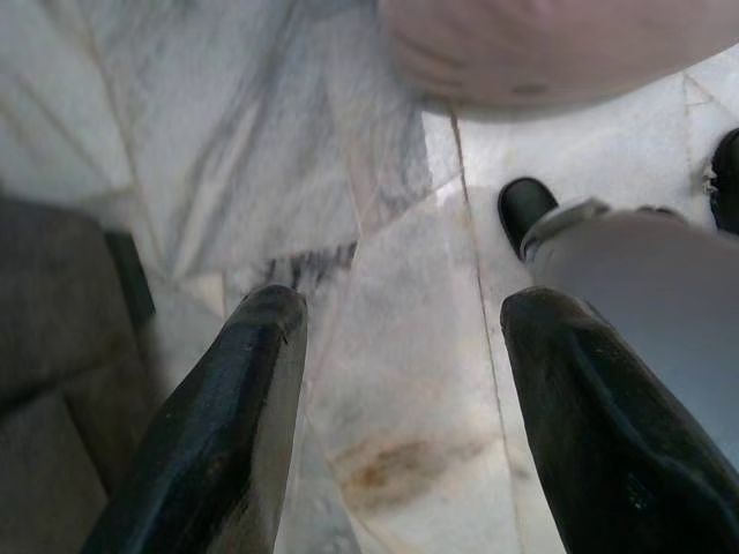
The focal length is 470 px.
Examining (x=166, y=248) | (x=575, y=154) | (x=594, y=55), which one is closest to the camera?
(x=594, y=55)

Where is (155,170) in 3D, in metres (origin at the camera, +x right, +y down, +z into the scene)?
(-0.299, -0.142, 0.634)

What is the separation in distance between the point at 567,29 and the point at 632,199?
322 millimetres

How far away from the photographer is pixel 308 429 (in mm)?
684

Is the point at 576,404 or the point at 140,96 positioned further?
the point at 140,96

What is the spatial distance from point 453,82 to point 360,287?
0.966ft

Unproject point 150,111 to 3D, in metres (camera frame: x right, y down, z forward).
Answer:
(-0.297, -0.217, 0.618)

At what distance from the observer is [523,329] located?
89 mm

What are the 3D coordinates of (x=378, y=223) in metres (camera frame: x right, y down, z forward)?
(0.006, -0.067, 0.615)

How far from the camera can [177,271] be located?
26.04 inches

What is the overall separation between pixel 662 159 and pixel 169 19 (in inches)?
25.21

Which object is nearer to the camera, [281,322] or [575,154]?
[281,322]

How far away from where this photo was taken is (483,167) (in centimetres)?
58.7

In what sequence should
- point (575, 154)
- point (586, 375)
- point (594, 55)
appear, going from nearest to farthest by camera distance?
point (586, 375)
point (594, 55)
point (575, 154)

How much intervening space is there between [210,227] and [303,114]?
0.20 metres

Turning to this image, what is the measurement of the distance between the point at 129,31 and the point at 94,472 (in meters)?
0.53

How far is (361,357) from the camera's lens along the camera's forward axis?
0.65m

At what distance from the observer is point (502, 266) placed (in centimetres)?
60.9

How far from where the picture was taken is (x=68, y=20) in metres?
0.61

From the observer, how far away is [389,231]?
61.5 centimetres

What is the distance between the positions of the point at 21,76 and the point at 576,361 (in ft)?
2.65

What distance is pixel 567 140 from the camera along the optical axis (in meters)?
0.57

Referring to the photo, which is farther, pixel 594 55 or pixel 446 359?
pixel 446 359
